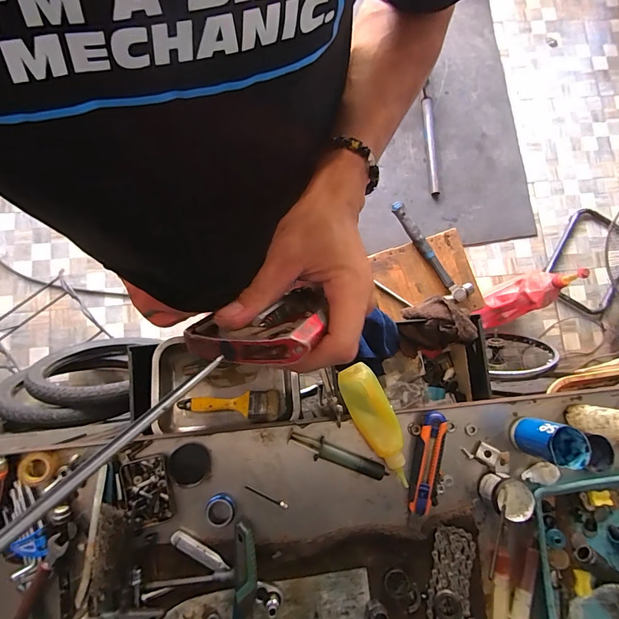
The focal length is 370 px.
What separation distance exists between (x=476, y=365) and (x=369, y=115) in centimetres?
59.5

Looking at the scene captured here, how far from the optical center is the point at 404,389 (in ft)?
2.65

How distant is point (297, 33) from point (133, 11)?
76 mm

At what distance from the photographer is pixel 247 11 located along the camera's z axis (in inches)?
6.63

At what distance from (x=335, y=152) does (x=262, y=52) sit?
0.11 meters

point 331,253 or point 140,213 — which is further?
point 140,213

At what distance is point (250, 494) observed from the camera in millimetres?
515

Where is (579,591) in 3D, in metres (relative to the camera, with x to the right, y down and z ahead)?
(0.375, 0.392, 0.508)

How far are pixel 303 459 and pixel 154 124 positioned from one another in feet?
1.50

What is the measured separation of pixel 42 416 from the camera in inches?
37.97

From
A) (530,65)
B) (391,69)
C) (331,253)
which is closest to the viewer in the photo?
(331,253)

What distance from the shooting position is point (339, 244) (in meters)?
0.24

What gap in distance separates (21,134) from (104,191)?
69 mm

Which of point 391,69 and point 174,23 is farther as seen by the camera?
point 391,69

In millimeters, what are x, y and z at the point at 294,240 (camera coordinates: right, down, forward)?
(-10, -46, 242)

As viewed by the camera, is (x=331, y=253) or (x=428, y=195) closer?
(x=331, y=253)

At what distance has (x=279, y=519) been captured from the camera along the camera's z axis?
20.09 inches

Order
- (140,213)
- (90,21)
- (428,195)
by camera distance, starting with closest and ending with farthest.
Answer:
(90,21)
(140,213)
(428,195)

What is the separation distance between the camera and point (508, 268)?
63.24 inches

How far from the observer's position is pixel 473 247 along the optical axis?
5.243 feet

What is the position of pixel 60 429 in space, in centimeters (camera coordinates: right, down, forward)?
(-64.5, 31.0, 94.8)

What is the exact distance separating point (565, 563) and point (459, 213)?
4.506 feet

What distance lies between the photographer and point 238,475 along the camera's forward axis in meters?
0.52
